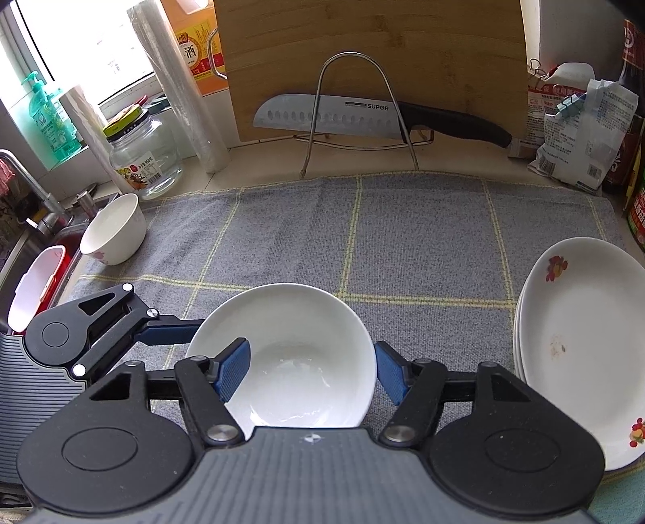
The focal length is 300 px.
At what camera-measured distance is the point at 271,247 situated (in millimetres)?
309

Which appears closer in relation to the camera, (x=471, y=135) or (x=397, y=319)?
(x=397, y=319)

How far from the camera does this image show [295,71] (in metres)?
0.285

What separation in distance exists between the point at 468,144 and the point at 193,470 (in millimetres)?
436

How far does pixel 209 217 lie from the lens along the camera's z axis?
364mm

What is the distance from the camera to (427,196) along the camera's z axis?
30.3cm

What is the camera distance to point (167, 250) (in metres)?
0.342

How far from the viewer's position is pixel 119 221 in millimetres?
386

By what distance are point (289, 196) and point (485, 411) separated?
32.9 cm

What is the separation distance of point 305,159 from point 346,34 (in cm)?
16.9

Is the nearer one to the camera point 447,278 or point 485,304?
point 485,304

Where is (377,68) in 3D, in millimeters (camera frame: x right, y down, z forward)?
(69, -220, 259)

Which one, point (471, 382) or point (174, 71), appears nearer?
point (471, 382)

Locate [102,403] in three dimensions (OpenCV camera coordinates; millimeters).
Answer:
(-52, 32, 56)

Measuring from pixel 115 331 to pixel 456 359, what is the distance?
23.4 centimetres

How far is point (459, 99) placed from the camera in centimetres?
25.8

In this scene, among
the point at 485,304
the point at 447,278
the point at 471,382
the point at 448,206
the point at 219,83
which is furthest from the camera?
the point at 219,83

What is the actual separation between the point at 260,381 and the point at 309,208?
0.215 meters

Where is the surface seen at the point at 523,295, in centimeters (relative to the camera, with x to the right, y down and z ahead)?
(14.7, 1.4, 17.2)

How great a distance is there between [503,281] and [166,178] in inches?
19.43

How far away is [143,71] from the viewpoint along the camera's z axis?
1.569 feet

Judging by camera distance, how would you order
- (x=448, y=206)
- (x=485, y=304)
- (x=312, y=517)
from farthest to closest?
(x=448, y=206)
(x=485, y=304)
(x=312, y=517)

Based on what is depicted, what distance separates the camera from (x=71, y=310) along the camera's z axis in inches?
5.44
